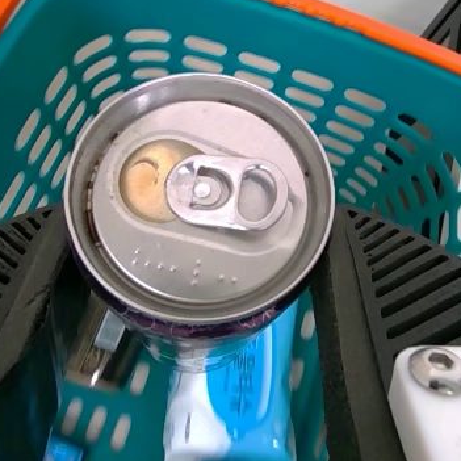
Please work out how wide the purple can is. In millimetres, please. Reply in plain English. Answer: Looks like 56mm.
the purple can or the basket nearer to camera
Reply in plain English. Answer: The purple can is the nearer one.
